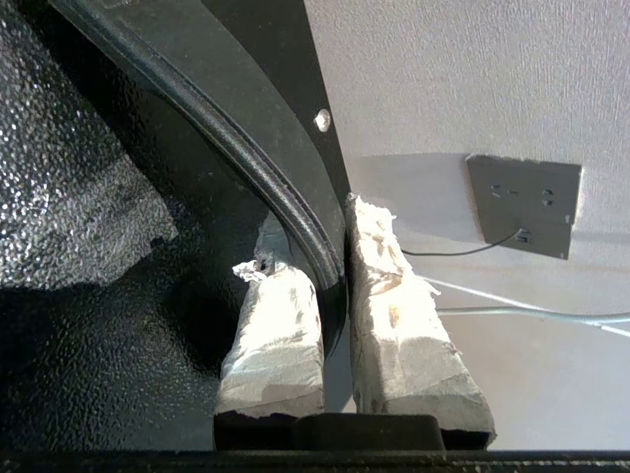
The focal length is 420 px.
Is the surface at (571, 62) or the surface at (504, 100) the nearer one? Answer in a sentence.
The closer one is the surface at (571, 62).
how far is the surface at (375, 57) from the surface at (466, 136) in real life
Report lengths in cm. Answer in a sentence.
The distance is about 10.4 cm.
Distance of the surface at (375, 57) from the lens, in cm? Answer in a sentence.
The depth is 31.3 cm.
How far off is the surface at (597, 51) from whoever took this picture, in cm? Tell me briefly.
About 25.2 cm from the camera.
